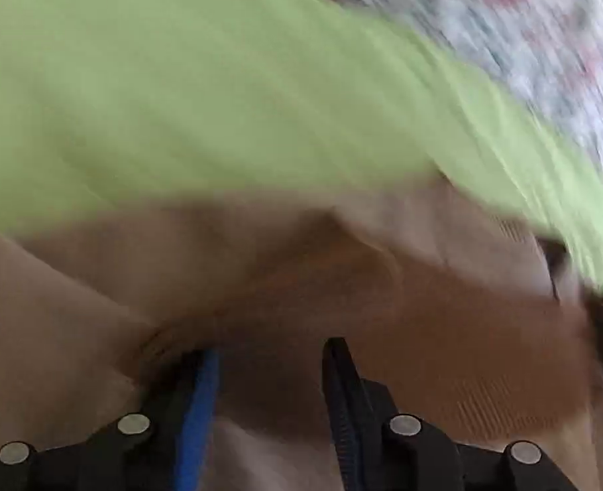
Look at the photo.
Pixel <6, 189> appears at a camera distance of 13.2 centimetres.
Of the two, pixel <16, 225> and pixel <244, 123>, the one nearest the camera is pixel <16, 225>.
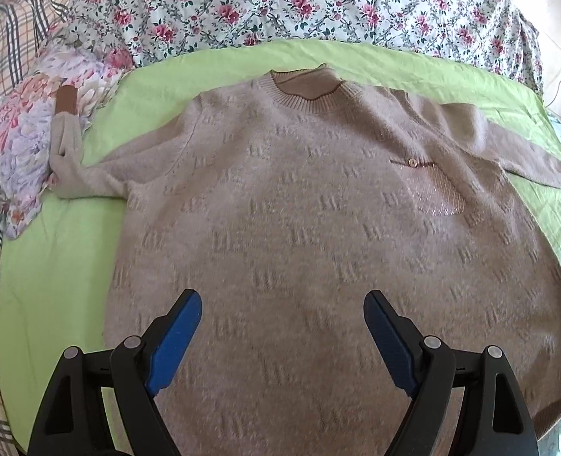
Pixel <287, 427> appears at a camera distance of 11.7 centimetres.
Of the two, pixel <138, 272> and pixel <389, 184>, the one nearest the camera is pixel <138, 272>.
